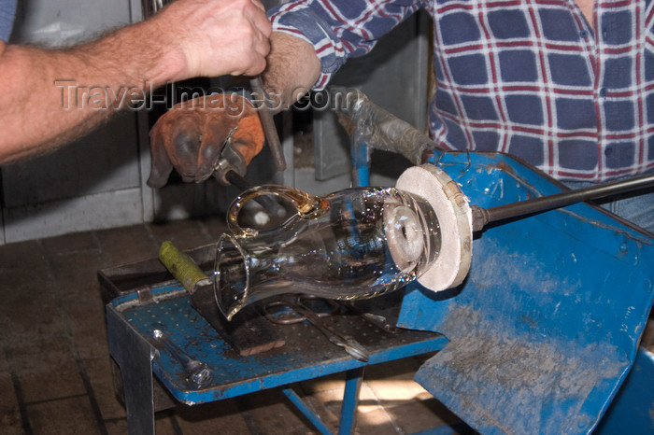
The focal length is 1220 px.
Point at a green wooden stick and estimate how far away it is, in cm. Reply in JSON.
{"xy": [182, 267], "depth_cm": 146.9}
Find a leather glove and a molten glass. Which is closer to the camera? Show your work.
Leather glove: pixel (203, 136), depth ≈ 143.8 cm
Molten glass: pixel (326, 247), depth ≈ 126.6 cm
Depths: 126.6 < 143.8
Answer: molten glass
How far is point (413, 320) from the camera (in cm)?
141.3
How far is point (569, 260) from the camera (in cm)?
130.1
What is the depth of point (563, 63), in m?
1.485
